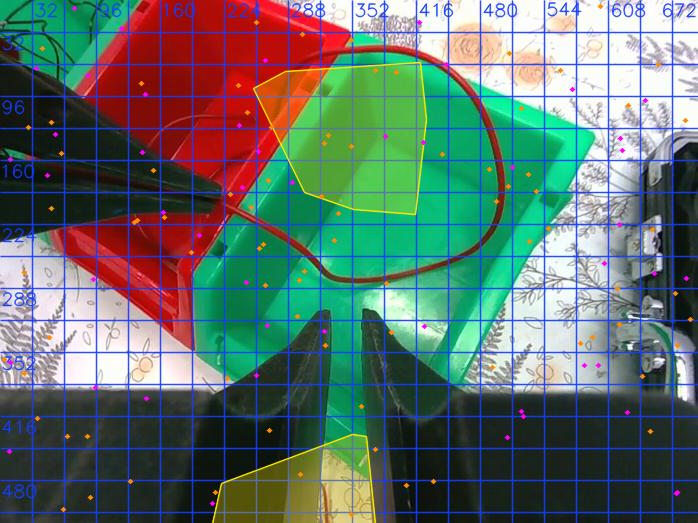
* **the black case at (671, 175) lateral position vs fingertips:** 159mm to the right
